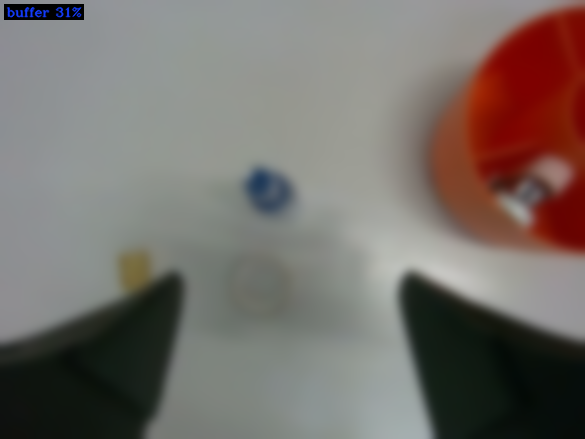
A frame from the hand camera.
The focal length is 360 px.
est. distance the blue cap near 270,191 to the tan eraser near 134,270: 18.0 cm
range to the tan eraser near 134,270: 30.6 cm
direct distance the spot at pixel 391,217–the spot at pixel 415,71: 12.7 cm
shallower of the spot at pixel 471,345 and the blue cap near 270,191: the spot at pixel 471,345
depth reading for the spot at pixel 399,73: 31.0 cm
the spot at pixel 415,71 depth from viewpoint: 30.9 cm
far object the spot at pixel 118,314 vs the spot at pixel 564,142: the spot at pixel 564,142
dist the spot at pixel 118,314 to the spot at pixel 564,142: 22.7 cm
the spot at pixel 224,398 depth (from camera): 30.4 cm
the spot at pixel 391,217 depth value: 30.3 cm
